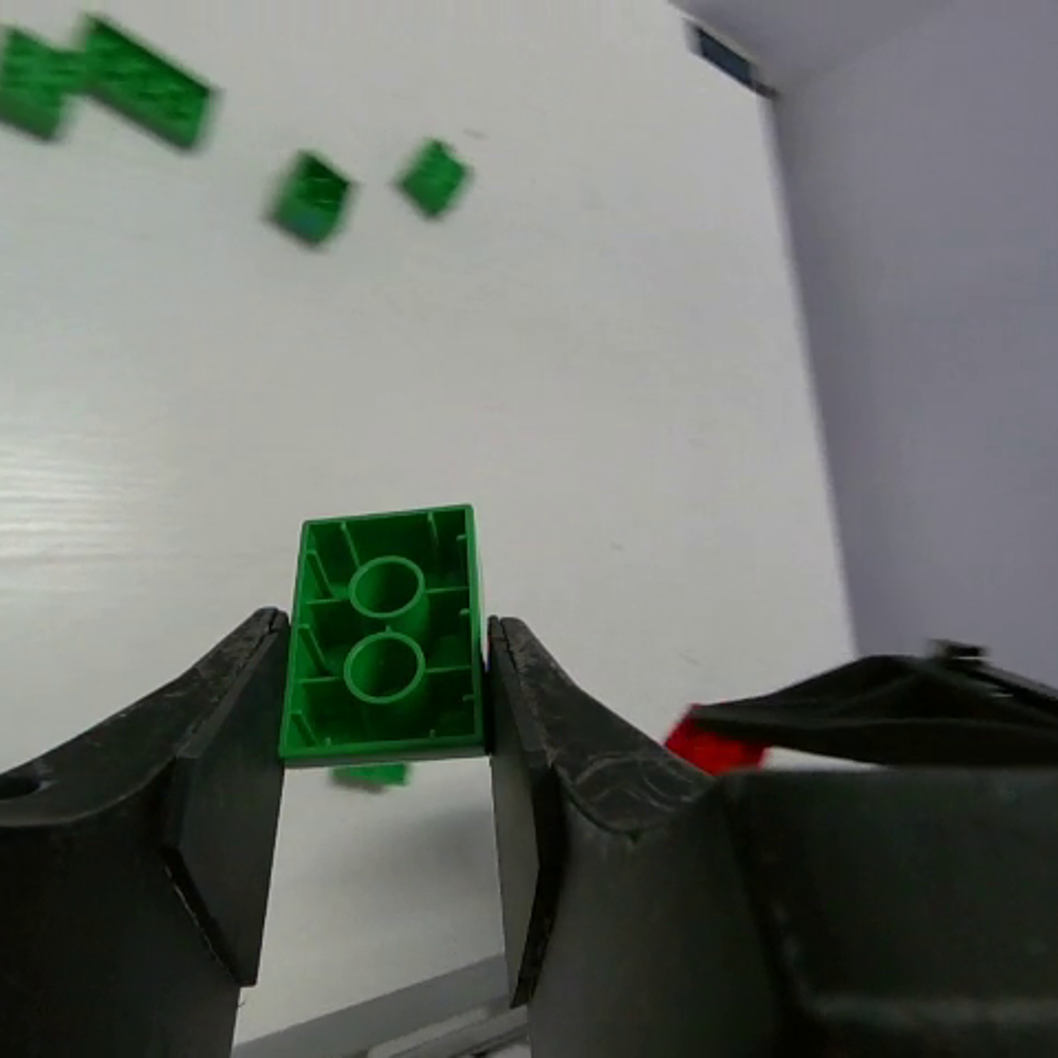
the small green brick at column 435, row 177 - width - 0.04 metres
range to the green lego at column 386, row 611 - 0.15 metres
